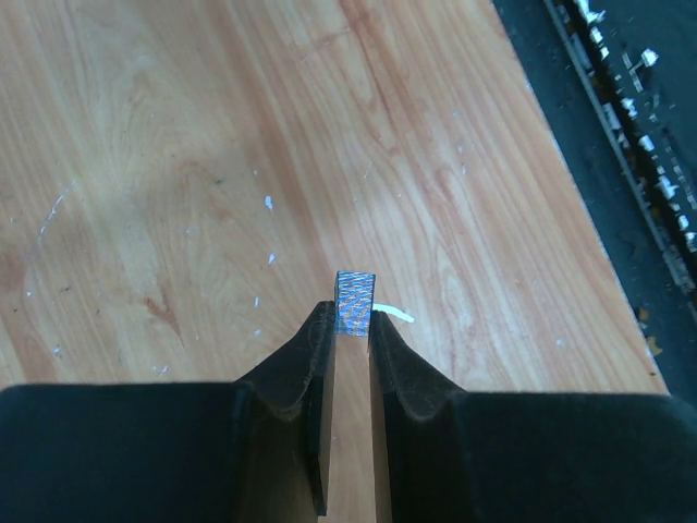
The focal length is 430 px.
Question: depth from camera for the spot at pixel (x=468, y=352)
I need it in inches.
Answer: 7.8 in

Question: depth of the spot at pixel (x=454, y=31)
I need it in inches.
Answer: 8.0 in

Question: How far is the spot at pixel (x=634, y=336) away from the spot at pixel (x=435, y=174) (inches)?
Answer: 4.8 in

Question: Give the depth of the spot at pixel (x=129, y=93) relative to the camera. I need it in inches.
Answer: 7.9 in

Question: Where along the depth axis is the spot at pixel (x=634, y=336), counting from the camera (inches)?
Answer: 7.8 in

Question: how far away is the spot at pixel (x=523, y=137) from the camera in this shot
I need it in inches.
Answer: 8.0 in

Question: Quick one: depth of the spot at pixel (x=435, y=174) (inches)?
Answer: 7.9 in

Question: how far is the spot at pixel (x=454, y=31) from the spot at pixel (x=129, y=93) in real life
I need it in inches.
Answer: 6.3 in

